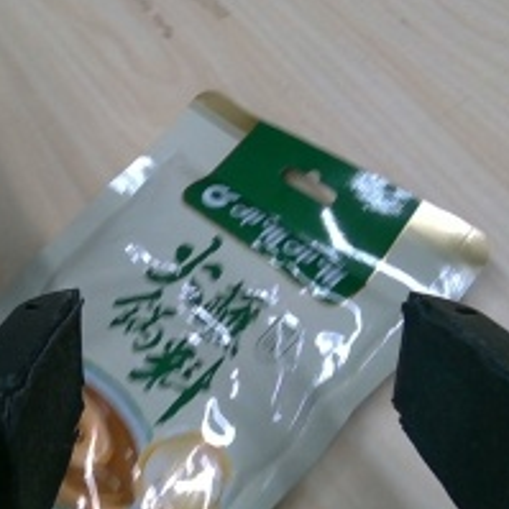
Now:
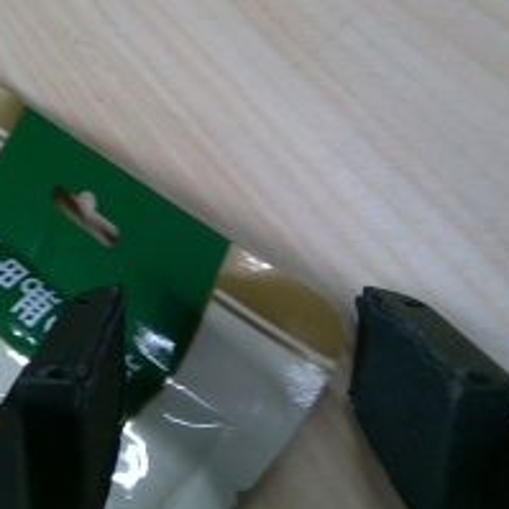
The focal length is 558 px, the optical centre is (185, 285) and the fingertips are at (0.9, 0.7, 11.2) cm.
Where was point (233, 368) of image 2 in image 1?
[415, 269]
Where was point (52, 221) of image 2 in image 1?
[282, 187]
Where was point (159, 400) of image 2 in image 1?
[367, 287]
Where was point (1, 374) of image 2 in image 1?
[255, 273]
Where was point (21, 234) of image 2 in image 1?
[258, 193]
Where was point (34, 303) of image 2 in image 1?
[274, 232]
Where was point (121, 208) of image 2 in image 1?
[339, 181]
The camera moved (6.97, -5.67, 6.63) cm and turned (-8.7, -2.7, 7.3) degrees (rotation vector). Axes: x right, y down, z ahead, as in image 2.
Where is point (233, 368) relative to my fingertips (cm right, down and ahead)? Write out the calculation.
In image 1: (415, 269)
Lens distortion: small
With the camera's turn undone = (415, 269) rotated by (8.7, 2.7, -7.3) degrees = (442, 150)
Shift in y = 150 − 368 = -218 px
Pixels from centre = 150 − 285 = -135 px
Depth = (focal length × move down − pixels from centre × move ahead) ÷ shift = (558 × (-5.67) − (-135) × 6.63) ÷ (-218) = (-3163.86 − (-895.05)) ÷ (-218) = -2268.81 ÷ (-218) = 10.4 cm
Right of the camera = (x − centre x) × depth ÷ focal length = (233 − 185) × 10.4 ÷ 558 = 0.9 cm
Down from the camera = (y − centre y) × depth ÷ focal length = (368 − 285) × 10.4 ÷ 558 = 1.5 cm
Offset = (right, down, depth) − fingertips = (0.9, 1.5, 10.4) − (0.9, 0.7, 11.2) = (0.0, 0.8, -0.8) cm
Would the fingertips close on that exact spot? yes
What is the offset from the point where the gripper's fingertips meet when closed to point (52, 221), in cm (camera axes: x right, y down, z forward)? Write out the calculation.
In image 1: (282, 187)
Lens distortion: small
With the camera's turn undone = (282, 187) rotated by (8.7, 2.7, -7.3) degrees = (294, 81)
Shift in x = 294 − 52 = 242 px
Pixels from centre = 294 − 185 = 109 px
Depth = (focal length × move right − pixels from centre × move ahead) ÷ shift = (558 × 6.97 − 109 × 6.63) ÷ 242 = (3889.26 − 722.67) ÷ 242 = 3166.59 ÷ 242 = 13.1 cm
Right of the camera = (x − centre x) × depth ÷ focal length = (52 − 185) × 13.1 ÷ 558 = -3.1 cm
Down from the camera = (y − centre y) × depth ÷ focal length = (221 − 285) × 13.1 ÷ 558 = -1.5 cm
Offset = (right, down, depth) − fingertips = (-3.1, -1.5, 13.1) − (0.9, 0.7, 11.2) = (-4.0, -2.2, 1.9) cm
Would the fingertips close on that exact spot? no
